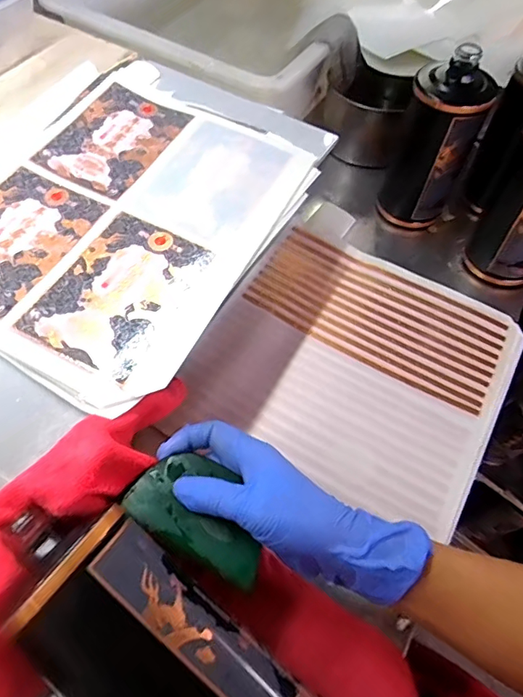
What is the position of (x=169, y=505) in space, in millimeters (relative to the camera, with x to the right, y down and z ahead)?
(-58, 97, 310)

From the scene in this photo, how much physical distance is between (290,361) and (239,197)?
170 millimetres

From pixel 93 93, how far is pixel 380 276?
360mm

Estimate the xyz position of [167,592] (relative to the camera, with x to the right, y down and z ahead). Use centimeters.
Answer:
(-4.8, 12.3, 25.7)

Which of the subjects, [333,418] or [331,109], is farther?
[331,109]

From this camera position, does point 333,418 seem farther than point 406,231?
No

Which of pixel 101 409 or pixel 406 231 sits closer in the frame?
pixel 101 409

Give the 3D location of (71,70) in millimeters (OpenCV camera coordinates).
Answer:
(-201, -294, 487)

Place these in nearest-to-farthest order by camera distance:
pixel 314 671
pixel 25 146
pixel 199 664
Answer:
pixel 199 664
pixel 314 671
pixel 25 146

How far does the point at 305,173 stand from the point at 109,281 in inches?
8.14

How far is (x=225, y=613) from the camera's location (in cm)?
27.5

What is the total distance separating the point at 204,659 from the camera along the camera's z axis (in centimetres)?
24.7

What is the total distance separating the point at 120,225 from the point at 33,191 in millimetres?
88

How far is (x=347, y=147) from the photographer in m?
0.658

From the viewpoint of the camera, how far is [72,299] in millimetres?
358

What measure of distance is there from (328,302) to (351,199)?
18.8 centimetres

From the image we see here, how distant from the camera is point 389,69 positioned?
0.594m

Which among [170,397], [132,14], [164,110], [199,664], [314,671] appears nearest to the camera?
[199,664]

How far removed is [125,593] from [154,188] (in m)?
0.316

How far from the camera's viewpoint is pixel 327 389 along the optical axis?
0.480 m

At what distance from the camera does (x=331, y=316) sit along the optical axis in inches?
20.55

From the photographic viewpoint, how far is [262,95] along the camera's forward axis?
51.1cm

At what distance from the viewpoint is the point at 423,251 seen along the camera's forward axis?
1.939 feet
